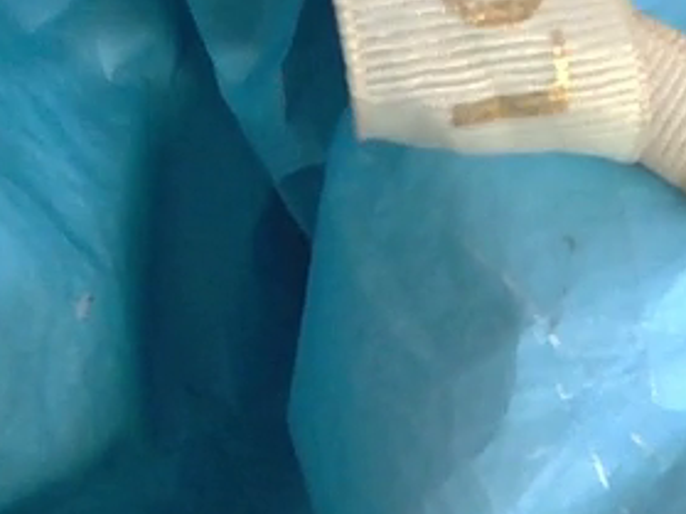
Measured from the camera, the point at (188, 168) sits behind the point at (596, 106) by seven centimetres.
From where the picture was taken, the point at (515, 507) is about seven centimetres away.
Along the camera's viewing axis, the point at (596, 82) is eight centimetres out.
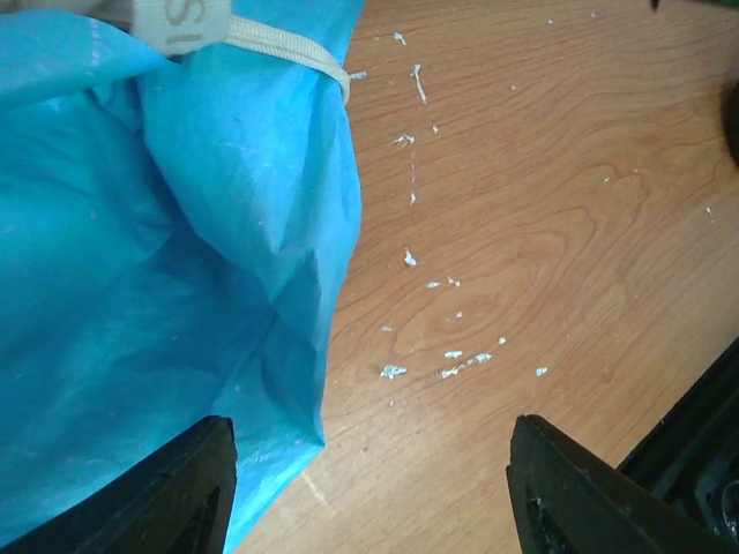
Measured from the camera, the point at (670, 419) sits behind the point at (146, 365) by fourteen centimetres.
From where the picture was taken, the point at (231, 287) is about sixteen centimetres away.
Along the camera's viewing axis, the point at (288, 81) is twelve centimetres out.
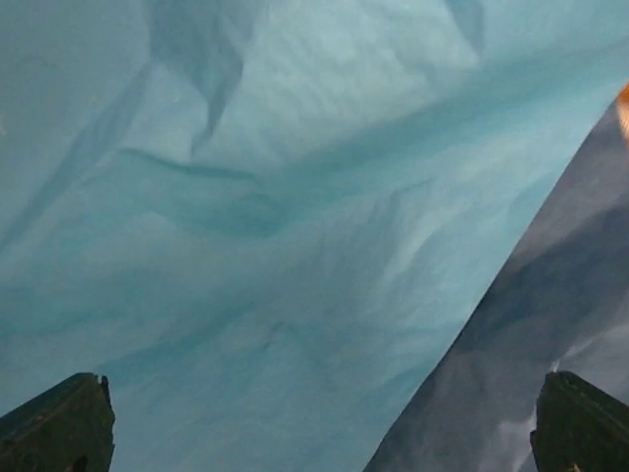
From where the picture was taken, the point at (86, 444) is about nine centimetres away.
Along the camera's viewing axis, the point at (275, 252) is fifteen centimetres out.
